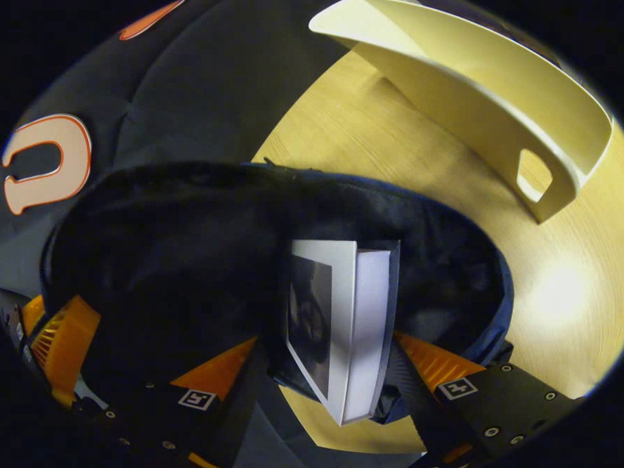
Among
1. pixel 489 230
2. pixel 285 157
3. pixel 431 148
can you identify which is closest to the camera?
pixel 489 230

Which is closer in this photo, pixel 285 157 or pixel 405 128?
pixel 405 128

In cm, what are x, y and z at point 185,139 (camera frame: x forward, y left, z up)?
(34.5, 24.0, 20.8)

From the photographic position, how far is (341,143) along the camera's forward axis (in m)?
0.316

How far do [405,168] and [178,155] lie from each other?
401 millimetres

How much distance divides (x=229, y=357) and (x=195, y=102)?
1.376 ft

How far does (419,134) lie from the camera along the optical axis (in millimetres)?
228

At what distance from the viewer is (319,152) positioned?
34.9 cm

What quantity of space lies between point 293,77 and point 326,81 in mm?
64

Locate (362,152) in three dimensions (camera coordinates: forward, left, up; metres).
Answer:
(0.289, -0.069, 0.128)

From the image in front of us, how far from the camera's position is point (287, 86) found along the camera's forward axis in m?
0.354

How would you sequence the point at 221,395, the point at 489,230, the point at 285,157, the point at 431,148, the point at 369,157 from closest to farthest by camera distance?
the point at 221,395, the point at 489,230, the point at 431,148, the point at 369,157, the point at 285,157

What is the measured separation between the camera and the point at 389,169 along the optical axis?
10.20 inches

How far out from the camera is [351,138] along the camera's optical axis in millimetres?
302

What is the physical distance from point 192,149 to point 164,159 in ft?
0.207

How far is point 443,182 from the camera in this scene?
8.29 inches

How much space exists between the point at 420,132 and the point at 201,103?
355 mm

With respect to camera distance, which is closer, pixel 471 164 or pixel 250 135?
pixel 471 164

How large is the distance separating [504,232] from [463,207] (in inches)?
2.12

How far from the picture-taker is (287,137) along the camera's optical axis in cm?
41.4

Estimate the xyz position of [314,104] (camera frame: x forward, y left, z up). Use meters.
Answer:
(0.365, -0.004, 0.282)

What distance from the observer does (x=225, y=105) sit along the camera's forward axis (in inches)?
13.10
